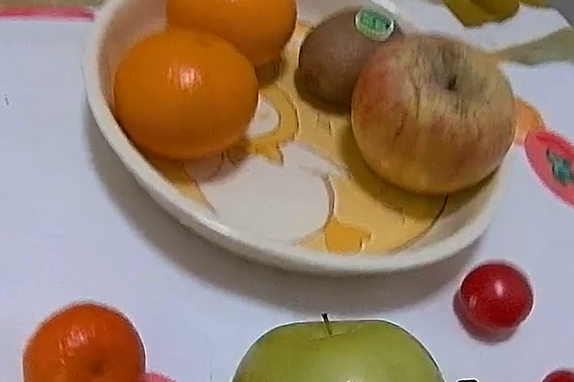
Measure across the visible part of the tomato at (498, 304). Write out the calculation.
True span ≈ 3.2 cm
Opposite edges: (467, 273), (519, 325)
Span in pixels = √((519 − 467)² + (325 − 273)²) = 74 px
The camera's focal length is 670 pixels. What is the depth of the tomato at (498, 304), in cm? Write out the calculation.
Distance = focal length × true span / span in pixels = 670 × 3.2 / 74 = 29.0 cm
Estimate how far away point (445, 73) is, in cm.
26.6
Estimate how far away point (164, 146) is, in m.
0.244
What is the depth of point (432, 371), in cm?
14.6
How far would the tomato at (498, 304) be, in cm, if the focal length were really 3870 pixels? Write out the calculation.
Distance = focal length × true span / span in pixels = 3870 × 3.2 / 74 = 167.4 cm
